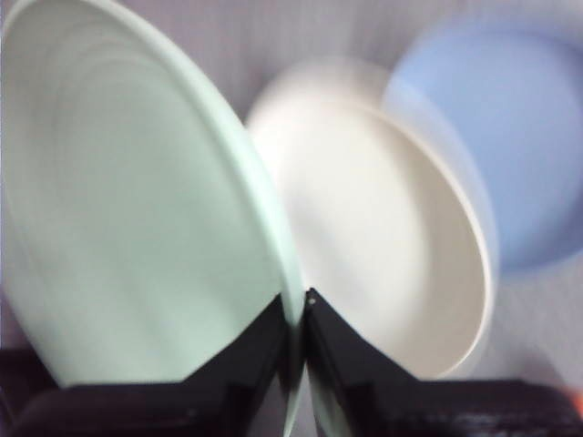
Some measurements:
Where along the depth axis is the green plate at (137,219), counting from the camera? 166 mm
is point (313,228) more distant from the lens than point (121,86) yes
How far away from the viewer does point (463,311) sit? 230 mm
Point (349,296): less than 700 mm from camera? yes
